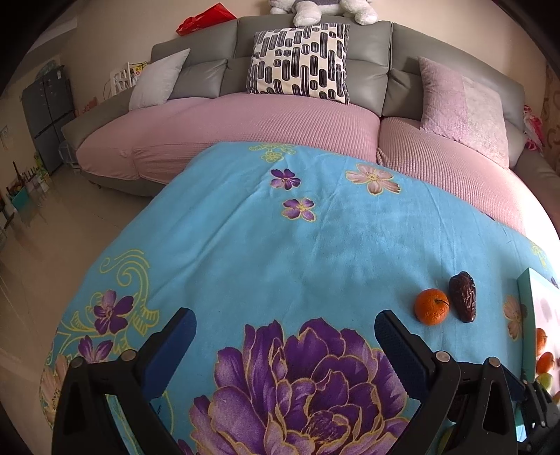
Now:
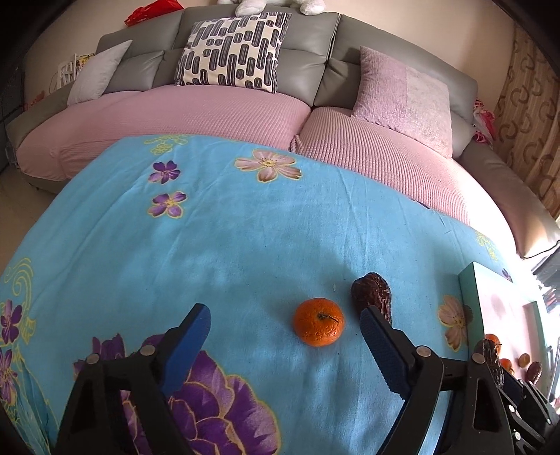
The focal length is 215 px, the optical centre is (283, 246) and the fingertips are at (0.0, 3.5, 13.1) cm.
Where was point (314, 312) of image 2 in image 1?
[432, 298]
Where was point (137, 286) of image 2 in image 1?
[285, 279]
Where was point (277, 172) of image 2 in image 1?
[381, 185]
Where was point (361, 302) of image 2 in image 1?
[457, 293]
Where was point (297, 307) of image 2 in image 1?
[416, 297]
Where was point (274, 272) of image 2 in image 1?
[397, 270]
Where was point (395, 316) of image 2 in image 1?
[475, 307]
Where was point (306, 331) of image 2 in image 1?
[426, 312]
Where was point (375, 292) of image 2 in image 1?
[467, 286]
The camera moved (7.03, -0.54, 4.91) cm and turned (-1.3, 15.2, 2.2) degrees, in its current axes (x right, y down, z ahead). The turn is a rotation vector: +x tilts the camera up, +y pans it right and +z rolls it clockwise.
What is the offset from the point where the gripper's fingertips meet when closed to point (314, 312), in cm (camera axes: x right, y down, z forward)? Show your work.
Same point in image 1: (432, 298)
Lens distortion: too large to triangulate
Depth ~ 14.1 cm
Right of the camera ~ 2.1 cm
Down from the camera ~ 4.5 cm
Offset = (right, down, depth) - fingertips = (2.1, 4.5, 14.1) - (0.0, 3.5, 13.1) = (2.1, 1.0, 1.0) cm
Is that point where the fingertips would close? maybe
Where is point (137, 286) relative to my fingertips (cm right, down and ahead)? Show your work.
Same point in image 1: (285, 279)
Lens distortion: too large to triangulate
Depth ~ 14.0 cm
Right of the camera ~ -11.6 cm
Down from the camera ~ 3.1 cm
Offset = (right, down, depth) - fingertips = (-11.6, 3.1, 14.0) - (0.0, 3.5, 13.1) = (-11.6, -0.4, 0.9) cm
Is that point where the fingertips would close? no
